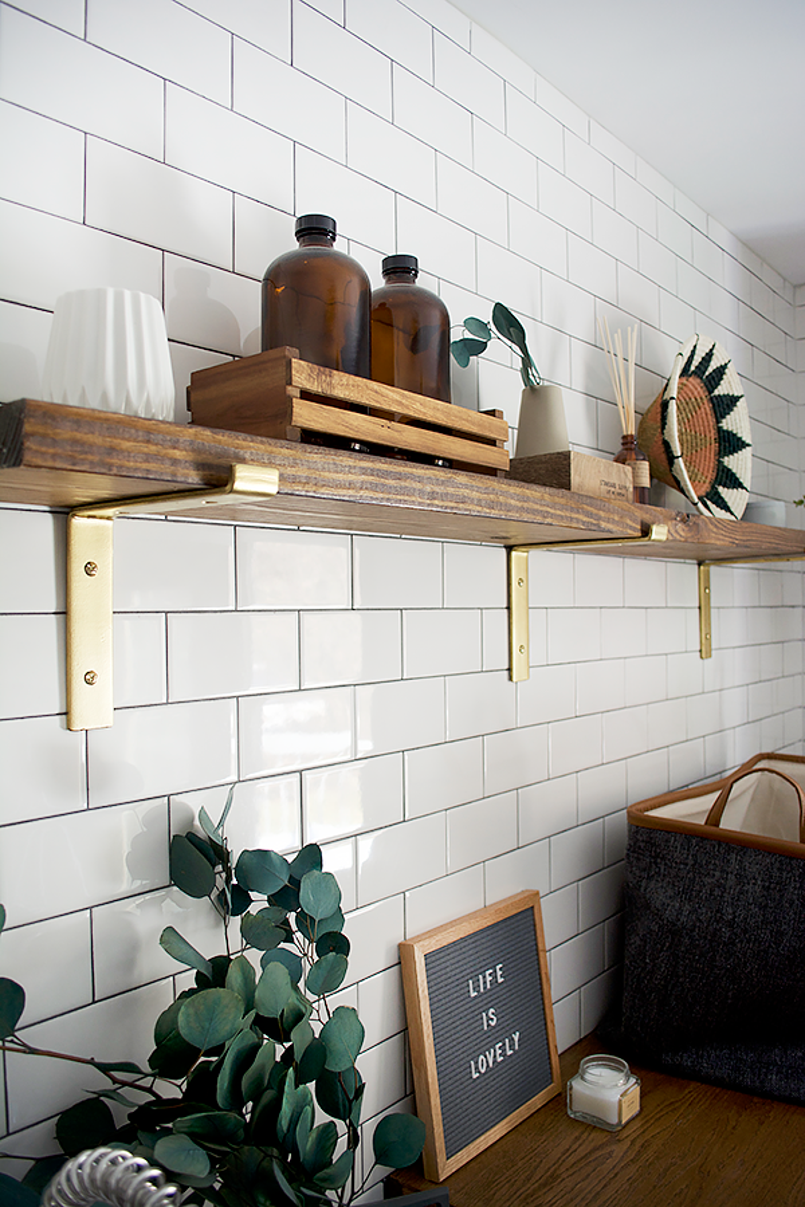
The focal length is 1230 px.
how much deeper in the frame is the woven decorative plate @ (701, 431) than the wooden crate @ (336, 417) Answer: 83.0cm
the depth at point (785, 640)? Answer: 231.5cm
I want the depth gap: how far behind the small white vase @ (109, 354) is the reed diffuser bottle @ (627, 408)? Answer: 74.9cm
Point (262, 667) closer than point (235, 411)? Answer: no
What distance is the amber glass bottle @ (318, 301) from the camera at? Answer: 100.7cm
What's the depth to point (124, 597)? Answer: 101.1cm
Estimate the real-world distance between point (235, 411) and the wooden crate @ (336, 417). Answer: 8.3cm
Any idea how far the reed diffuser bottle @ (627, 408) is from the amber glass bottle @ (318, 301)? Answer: 71.3cm
